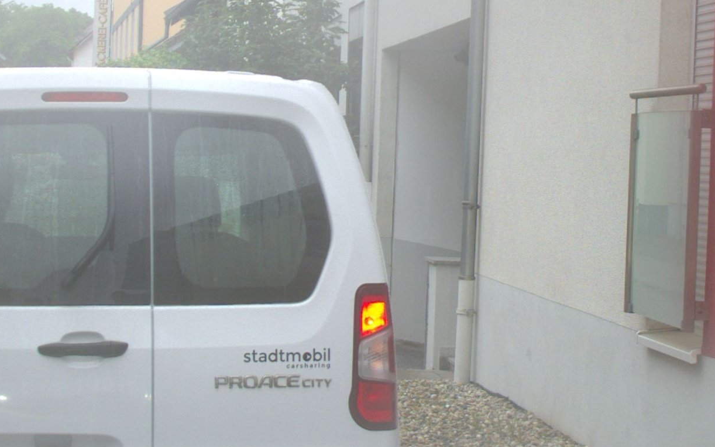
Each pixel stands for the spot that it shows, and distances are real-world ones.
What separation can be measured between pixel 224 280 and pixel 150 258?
8.5 inches

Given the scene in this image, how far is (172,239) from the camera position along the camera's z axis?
5558 mm

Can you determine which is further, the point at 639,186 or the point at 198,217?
the point at 639,186

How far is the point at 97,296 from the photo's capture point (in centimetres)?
549

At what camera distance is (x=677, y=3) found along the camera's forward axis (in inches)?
372

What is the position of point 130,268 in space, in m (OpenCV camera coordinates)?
(-0.63, 0.12, 5.58)

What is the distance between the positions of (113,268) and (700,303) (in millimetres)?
3619

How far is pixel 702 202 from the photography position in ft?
27.5

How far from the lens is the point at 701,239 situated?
28.7ft

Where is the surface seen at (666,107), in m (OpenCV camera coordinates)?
(1.45, -0.54, 9.44)

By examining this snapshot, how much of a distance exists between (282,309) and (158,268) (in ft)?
1.19

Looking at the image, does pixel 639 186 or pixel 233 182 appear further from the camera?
pixel 639 186

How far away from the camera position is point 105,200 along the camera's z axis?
5499mm

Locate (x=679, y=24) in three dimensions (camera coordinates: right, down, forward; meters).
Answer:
(1.51, -0.93, 9.45)

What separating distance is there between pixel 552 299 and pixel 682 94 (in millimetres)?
2845

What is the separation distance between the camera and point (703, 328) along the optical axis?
27.8 ft

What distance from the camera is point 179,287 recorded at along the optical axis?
5.53 m

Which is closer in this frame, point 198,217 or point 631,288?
point 198,217

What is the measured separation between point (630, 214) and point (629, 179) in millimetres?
182

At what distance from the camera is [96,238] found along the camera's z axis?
5475 mm

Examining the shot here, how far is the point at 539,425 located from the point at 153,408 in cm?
650
